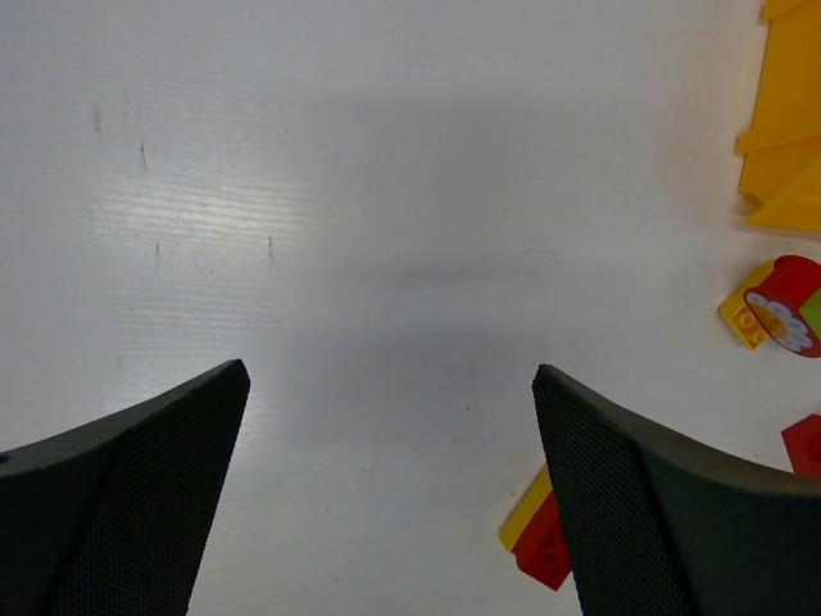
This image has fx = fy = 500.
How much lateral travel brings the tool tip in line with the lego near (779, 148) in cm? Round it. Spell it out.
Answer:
Twenty-four centimetres right.
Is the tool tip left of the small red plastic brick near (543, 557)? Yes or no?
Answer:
Yes.
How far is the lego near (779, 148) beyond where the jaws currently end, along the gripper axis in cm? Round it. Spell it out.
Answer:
Twenty centimetres.
